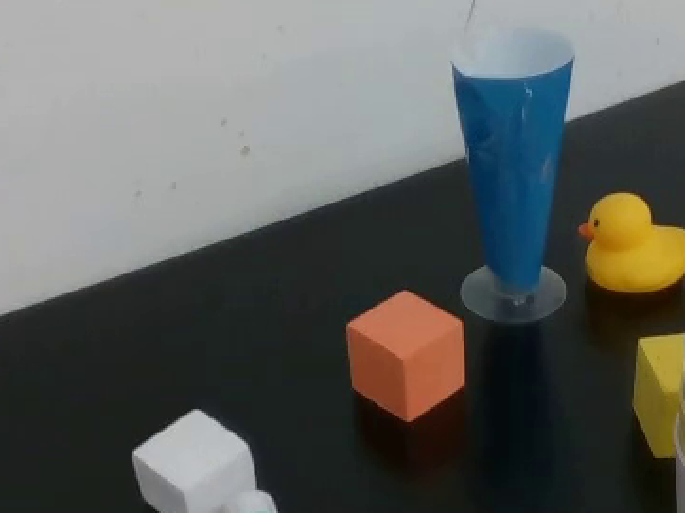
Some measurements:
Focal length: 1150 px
Question: How wide does the hand have to open to take the white cube near (195, 466)? Round it.
Answer: Approx. 4 cm.

Question: How wide must the gripper open to fit around the rubber duck near (636, 258)? Round it.
Answer: Approx. 5 cm.

Question: I need to know which of the rubber duck near (636, 258) and the white cube near (195, 466) is farther from the camera.
Answer: The rubber duck.

